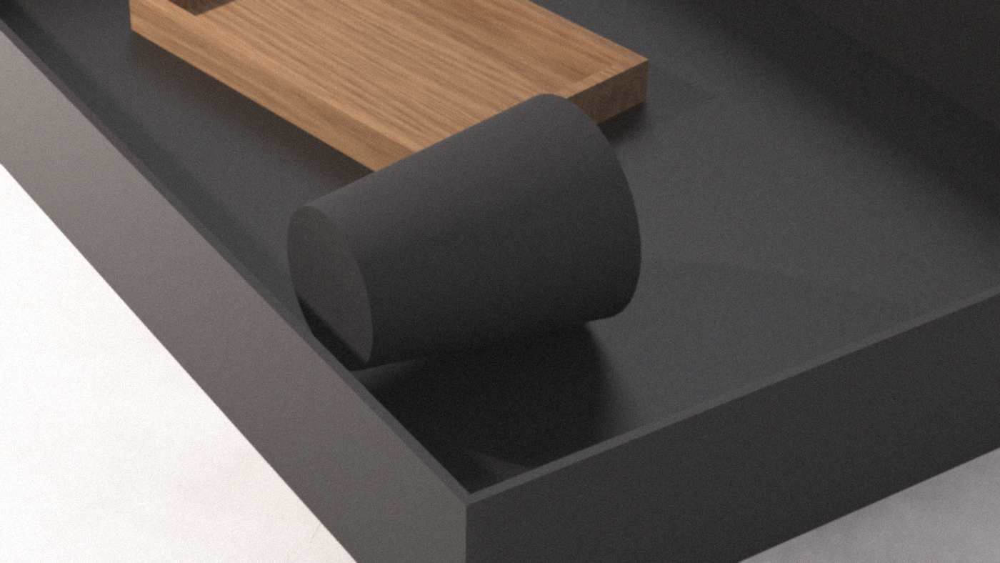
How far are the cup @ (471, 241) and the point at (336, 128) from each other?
About 198 millimetres.
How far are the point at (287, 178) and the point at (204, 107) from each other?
About 74 millimetres.
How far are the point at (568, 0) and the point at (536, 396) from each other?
About 328 millimetres.
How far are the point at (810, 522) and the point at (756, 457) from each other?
About 50 millimetres.
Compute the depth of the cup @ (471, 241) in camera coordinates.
About 859 millimetres.
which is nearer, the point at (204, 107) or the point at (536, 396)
The point at (536, 396).
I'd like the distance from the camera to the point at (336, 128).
About 1039 millimetres.
